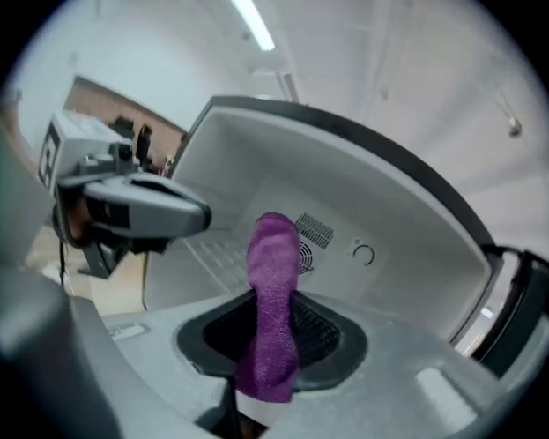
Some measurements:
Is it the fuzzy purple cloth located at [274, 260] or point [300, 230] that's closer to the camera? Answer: The fuzzy purple cloth located at [274, 260]
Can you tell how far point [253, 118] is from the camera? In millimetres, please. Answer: About 121 mm
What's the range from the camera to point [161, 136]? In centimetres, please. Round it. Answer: About 196 cm
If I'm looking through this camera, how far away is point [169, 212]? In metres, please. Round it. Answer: About 0.08 m
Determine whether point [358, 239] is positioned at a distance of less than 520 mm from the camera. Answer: Yep
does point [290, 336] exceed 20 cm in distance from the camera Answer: Nope
